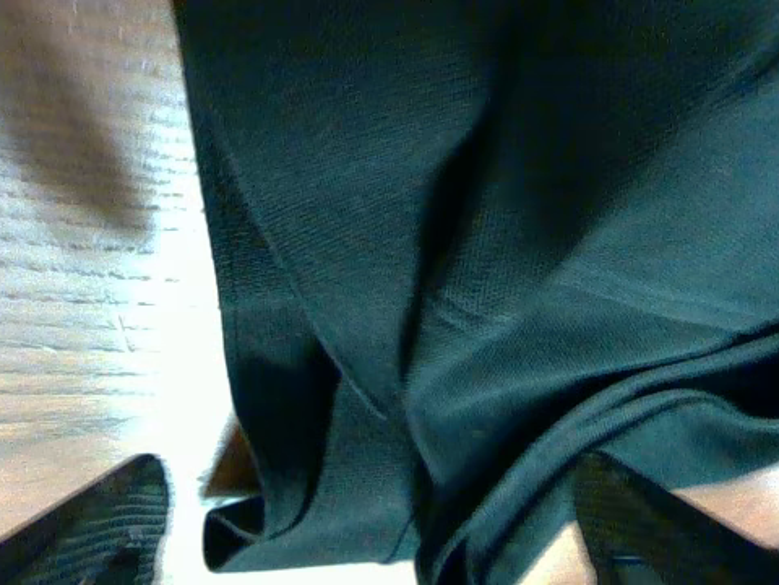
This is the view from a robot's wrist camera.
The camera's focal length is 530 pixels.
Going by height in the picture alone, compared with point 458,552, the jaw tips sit higher.
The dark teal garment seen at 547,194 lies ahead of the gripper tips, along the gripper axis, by 3.3 cm.
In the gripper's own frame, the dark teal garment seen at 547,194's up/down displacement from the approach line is 4.4 cm up.
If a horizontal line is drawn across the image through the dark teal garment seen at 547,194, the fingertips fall below it.
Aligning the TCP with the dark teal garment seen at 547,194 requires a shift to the right.
